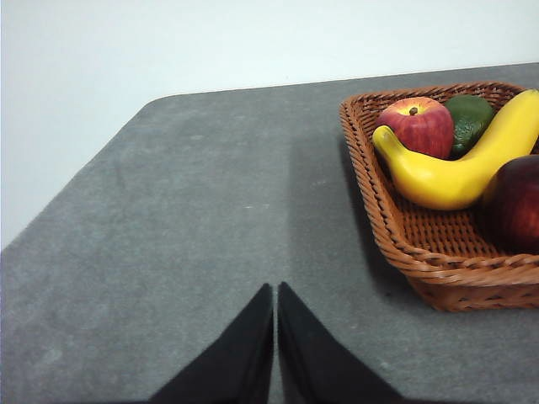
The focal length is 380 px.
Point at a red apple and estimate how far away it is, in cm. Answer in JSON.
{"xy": [417, 125], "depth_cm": 32.5}
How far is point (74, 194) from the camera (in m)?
0.427
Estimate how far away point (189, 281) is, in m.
0.295
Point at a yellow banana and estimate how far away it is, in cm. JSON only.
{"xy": [459, 164], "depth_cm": 30.0}
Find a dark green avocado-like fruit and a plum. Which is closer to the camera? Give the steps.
Dark green avocado-like fruit: at (469, 120), depth ≈ 36.2 cm
Plum: at (515, 203), depth ≈ 25.5 cm
Comparison: 25.5 < 36.2
Closer to the camera: plum
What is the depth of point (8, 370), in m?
0.242
